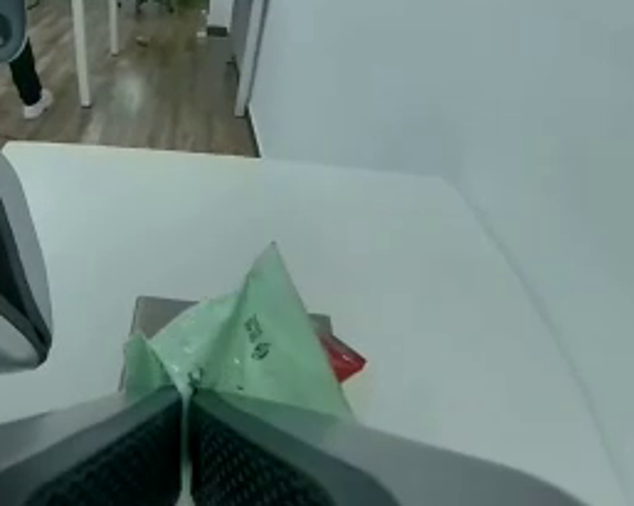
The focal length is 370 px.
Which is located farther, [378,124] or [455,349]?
[378,124]

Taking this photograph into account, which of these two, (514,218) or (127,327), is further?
(514,218)

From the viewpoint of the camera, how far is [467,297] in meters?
0.391

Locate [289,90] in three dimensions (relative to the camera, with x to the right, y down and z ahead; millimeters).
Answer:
(-80, -610, 1331)

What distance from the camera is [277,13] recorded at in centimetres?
150.0

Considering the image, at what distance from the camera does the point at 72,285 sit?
0.255 metres

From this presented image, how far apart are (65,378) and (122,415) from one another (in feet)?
0.590

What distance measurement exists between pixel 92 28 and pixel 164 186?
11.562 feet

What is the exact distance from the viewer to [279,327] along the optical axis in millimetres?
125

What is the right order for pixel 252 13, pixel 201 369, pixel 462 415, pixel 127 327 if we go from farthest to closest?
pixel 252 13
pixel 462 415
pixel 127 327
pixel 201 369

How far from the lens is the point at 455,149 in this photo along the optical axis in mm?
553

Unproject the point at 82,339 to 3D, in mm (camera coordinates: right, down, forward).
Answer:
(-165, 68, 233)

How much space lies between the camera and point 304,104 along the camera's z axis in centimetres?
117.1

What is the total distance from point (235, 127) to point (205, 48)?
1.323 m

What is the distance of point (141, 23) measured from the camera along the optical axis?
2.921m

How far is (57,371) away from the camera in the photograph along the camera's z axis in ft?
0.694

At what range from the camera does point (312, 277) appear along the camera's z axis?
13.62 inches

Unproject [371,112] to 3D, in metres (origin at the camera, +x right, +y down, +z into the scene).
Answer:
(0.125, -0.295, 0.782)

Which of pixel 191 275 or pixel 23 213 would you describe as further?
pixel 191 275

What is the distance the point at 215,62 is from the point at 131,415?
3014mm

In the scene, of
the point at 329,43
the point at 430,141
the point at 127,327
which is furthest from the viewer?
the point at 329,43

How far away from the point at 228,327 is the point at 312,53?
118.2 cm

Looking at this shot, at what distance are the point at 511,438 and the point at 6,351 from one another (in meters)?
0.354
